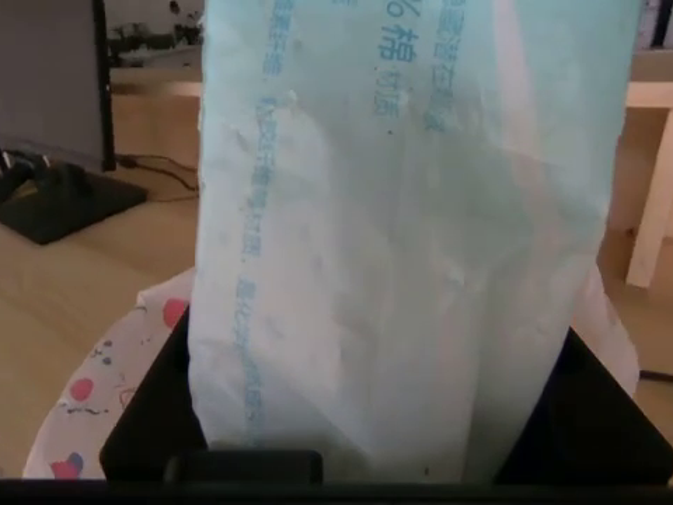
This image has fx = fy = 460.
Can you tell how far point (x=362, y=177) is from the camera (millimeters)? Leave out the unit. 71
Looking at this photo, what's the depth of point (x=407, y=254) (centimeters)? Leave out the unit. 7.2
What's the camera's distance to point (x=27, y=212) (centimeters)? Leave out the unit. 71.3
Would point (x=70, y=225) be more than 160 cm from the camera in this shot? no
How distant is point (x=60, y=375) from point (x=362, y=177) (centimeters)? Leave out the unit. 41.4
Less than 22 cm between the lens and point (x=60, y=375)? no
